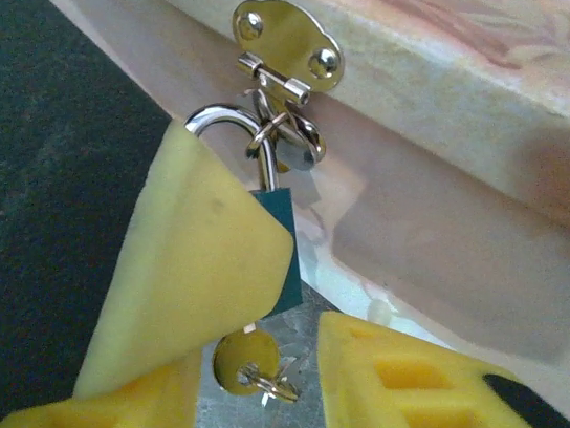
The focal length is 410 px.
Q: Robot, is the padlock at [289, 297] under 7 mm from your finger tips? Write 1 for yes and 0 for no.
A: 0
